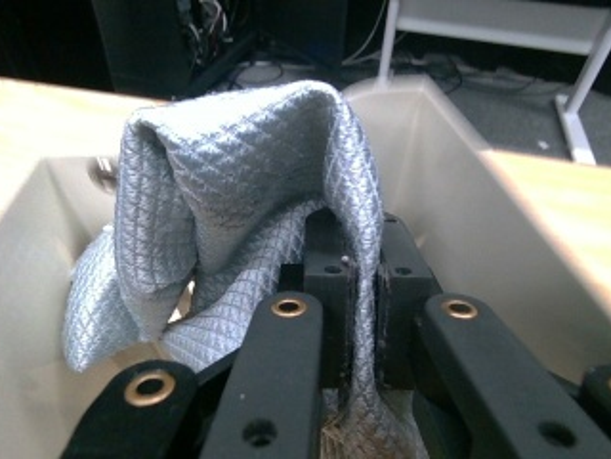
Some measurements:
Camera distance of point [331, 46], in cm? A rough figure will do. 153
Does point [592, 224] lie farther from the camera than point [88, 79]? no
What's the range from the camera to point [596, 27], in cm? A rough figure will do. 137
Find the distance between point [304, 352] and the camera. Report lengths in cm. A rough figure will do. 6
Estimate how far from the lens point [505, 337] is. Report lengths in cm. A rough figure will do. 6
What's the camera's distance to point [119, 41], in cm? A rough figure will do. 125
